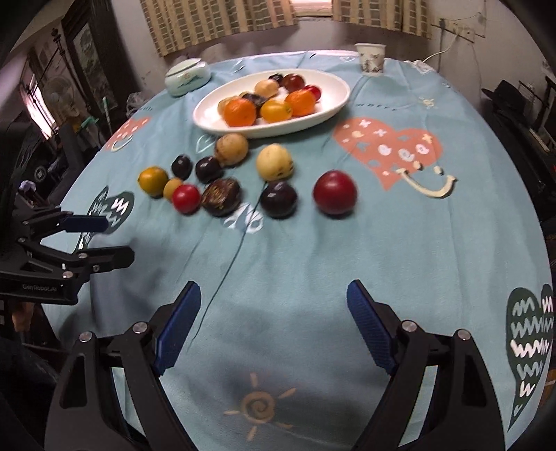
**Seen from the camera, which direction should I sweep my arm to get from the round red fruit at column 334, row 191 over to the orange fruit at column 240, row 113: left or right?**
left

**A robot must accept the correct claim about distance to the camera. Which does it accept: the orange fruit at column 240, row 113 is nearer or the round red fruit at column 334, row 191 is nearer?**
the round red fruit is nearer

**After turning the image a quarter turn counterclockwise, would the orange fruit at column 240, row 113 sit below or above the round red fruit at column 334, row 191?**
below

